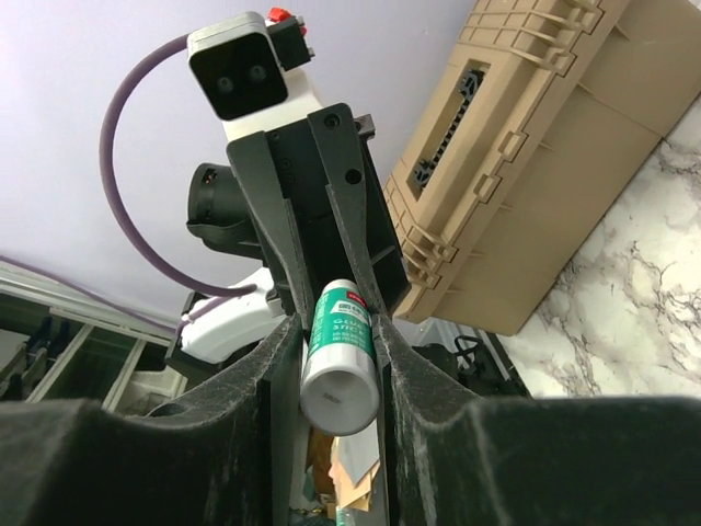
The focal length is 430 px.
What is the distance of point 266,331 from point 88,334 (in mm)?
2724

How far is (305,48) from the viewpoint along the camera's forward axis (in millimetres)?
227

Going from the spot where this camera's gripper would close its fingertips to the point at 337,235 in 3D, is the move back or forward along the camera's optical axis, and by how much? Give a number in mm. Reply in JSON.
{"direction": "forward", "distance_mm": 50}

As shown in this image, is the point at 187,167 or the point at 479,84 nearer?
the point at 479,84

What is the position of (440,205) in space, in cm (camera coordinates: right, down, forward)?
(9.8, -6.8, 48.5)

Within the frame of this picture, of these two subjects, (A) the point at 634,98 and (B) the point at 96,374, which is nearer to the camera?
(A) the point at 634,98

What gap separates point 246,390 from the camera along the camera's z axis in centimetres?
8.2

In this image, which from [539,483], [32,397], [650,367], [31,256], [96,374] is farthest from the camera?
[96,374]

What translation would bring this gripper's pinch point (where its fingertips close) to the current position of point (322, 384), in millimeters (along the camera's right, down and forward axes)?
(-2, 10, -43)

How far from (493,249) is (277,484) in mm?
465

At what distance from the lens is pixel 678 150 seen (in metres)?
0.46

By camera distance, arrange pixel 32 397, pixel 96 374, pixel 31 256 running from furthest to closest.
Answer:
pixel 96 374 → pixel 32 397 → pixel 31 256

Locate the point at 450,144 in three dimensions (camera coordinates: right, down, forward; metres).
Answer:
(0.109, -0.137, 0.483)

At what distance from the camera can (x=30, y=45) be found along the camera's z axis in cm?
59.7

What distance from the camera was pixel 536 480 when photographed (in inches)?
1.14

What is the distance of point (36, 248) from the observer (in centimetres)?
74.2

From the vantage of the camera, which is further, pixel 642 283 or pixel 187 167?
pixel 187 167

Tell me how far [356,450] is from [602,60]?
2.619 feet

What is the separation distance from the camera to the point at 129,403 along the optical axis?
246.8cm

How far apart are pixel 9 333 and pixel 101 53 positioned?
2693 millimetres

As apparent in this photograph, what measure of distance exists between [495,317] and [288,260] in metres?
0.46

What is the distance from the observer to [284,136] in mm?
212

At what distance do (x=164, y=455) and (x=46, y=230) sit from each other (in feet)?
2.80

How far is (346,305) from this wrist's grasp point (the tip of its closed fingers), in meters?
0.01

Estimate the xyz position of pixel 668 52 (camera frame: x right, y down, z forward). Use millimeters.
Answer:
(312, -212, 421)

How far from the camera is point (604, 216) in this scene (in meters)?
0.53

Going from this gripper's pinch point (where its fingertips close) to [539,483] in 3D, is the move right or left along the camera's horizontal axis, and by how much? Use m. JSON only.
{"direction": "right", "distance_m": 0.018}
